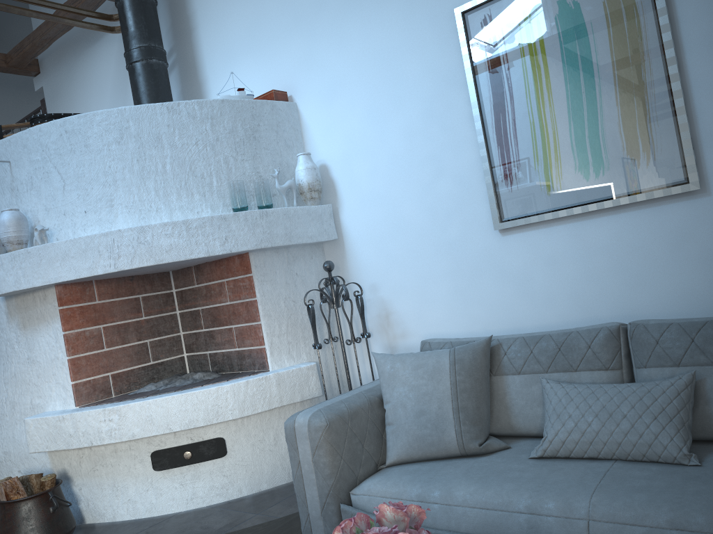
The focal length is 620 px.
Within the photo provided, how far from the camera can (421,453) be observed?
2445mm

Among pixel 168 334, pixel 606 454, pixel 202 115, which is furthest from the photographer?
pixel 168 334

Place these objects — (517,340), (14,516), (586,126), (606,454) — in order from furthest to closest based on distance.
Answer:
(14,516) → (586,126) → (517,340) → (606,454)

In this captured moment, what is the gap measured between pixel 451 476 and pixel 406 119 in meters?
2.06

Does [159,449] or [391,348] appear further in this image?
[391,348]

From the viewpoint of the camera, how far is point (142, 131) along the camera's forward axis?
3.53 metres

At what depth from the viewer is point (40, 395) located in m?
3.66

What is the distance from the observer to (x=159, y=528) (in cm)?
324

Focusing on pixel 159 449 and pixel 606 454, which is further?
pixel 159 449

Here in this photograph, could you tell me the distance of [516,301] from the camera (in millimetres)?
3229

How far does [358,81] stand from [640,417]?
250 cm

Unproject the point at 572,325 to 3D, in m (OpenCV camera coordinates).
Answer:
(1.07, 0.29, 3.06)

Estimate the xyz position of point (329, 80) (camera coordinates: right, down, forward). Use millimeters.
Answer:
(-167, -1166, 3851)

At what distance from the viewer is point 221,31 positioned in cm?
442

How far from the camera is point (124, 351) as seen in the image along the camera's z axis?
3771 mm

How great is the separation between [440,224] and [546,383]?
1.31 meters

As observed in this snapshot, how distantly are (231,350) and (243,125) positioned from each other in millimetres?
1382

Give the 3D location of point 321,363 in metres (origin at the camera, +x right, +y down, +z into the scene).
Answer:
(-0.22, 0.60, 3.85)

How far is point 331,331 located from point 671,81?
234 centimetres

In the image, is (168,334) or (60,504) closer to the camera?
(60,504)

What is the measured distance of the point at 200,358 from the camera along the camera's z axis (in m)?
4.02

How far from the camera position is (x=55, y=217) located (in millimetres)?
3564

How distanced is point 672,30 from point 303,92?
2163mm
